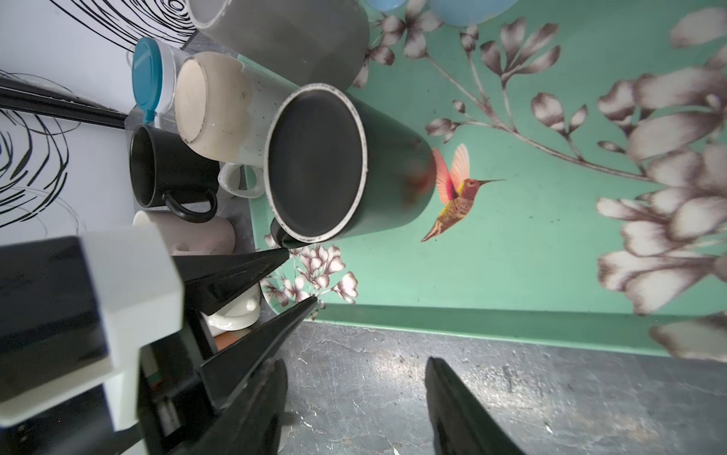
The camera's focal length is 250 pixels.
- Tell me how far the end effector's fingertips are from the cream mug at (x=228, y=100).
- 21.2 cm
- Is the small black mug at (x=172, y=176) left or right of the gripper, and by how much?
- left 20.0 cm
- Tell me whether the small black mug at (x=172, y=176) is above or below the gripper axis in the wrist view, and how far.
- up 0.7 cm
